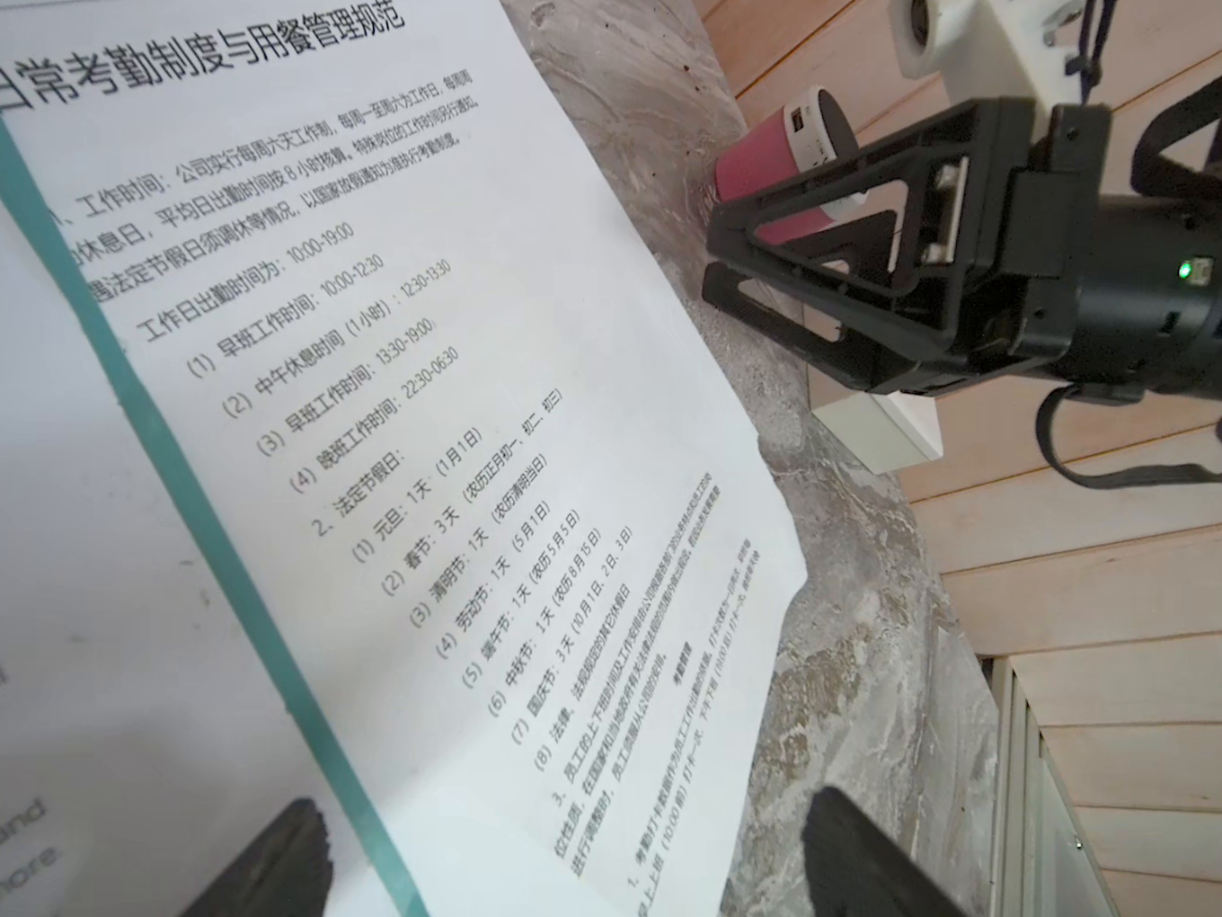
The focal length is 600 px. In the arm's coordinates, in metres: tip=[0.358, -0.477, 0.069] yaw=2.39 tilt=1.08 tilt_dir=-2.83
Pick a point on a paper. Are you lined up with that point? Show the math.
Paper: pixel (465, 439)
Where the gripper would land if lowered straight down: (401, 814)
Error right in the picture ≈ 0.009 m
Error up in the picture ≈ 0.086 m
Picture right, in the arm's axes = (cos(yaw), sin(yaw)) = (cos(2.39), sin(2.39)) = (-0.731, 0.683)
Picture up, in the arm's axes = (-sin(yaw), cos(yaw)) = (-0.683, -0.731)
Move = error right · picture right + error up · picture up = 0.009 · (-0.731, 0.683) + 0.086 · (-0.683, -0.731) = (-0.065, -0.057) m
Goal = tip + move = (0.358, -0.477) + (-0.065, -0.057) = (0.293, -0.534) m
Length of the move = √((-0.065)² + (-0.057)²) = 0.086 m
Lined up (within 0.02 m)? 0.086 ≥ 0.02, so no
